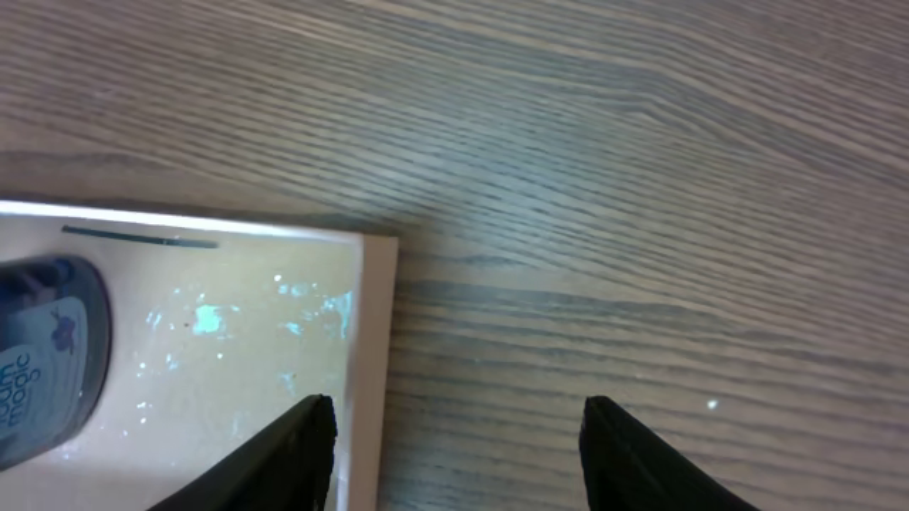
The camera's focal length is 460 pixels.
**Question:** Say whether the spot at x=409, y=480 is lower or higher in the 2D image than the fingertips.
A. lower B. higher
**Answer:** A

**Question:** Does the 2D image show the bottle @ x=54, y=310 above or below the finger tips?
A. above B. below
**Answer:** A

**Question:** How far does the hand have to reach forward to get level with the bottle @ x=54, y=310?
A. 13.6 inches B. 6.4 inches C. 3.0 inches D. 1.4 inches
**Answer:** C

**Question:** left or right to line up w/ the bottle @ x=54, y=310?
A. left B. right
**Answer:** A

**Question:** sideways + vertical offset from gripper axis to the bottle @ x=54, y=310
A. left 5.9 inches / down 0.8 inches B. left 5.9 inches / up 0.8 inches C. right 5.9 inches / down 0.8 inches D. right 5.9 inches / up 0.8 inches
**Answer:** A

